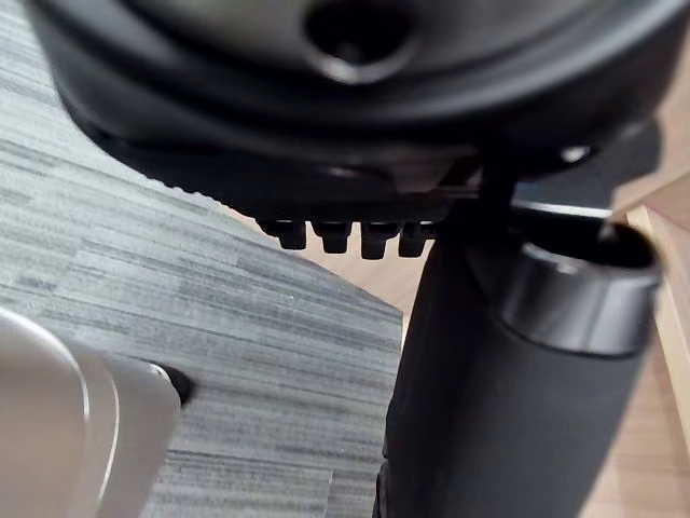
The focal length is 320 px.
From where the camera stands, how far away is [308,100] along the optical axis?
0.141ft

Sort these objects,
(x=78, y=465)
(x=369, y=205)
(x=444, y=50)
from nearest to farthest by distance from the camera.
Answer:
1. (x=444, y=50)
2. (x=369, y=205)
3. (x=78, y=465)

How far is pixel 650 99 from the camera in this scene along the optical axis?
0.171ft

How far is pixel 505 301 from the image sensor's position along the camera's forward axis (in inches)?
1.68

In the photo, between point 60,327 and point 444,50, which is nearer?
point 444,50

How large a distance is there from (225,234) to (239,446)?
0.371 m

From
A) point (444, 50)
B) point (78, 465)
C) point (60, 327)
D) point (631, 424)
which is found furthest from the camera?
point (631, 424)

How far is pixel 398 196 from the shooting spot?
61mm

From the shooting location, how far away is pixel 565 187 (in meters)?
0.050

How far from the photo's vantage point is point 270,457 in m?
0.518

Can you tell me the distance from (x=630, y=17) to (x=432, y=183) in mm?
31

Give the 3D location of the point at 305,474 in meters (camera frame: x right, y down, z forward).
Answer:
(-0.086, 0.325, 0.530)

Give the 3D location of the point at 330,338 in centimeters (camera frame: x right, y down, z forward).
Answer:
(-5.4, 12.1, 63.0)

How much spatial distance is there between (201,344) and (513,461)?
1.871 feet

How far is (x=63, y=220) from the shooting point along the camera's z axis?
513 millimetres

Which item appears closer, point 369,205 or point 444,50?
point 444,50

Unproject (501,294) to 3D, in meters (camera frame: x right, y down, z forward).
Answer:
(0.019, 0.002, 0.043)

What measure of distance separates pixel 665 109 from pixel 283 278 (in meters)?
0.567

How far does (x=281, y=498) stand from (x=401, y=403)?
561mm

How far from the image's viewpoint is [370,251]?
12.2 cm

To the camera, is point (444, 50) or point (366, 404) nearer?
point (444, 50)

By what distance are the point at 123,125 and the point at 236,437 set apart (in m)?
0.560

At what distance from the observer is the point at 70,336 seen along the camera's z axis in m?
0.467
